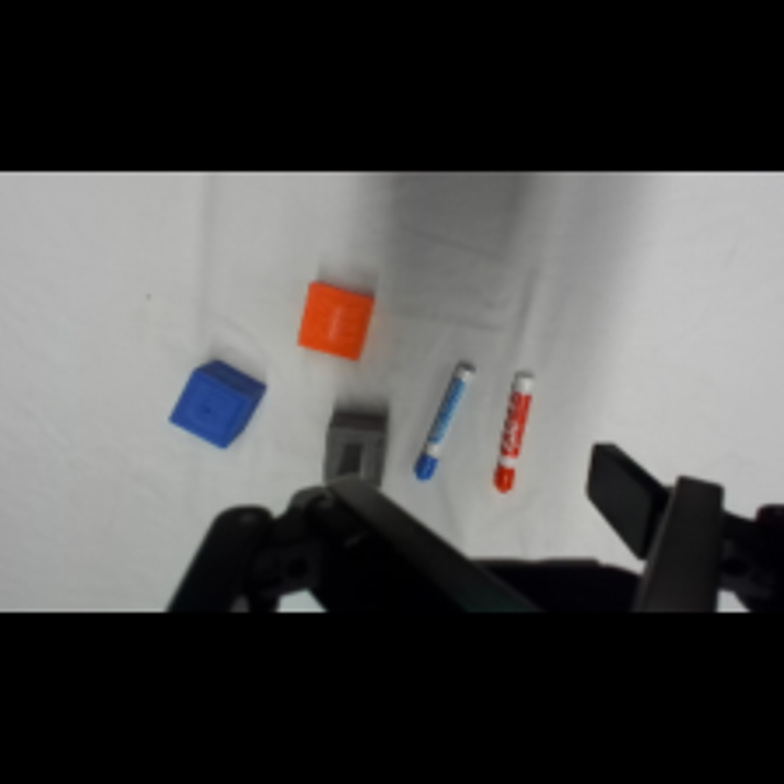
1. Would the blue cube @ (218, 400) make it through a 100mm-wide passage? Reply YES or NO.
YES
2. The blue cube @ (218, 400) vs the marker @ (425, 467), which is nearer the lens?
The blue cube sits closer.
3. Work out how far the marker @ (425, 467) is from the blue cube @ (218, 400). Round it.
Somewhere around 21cm.
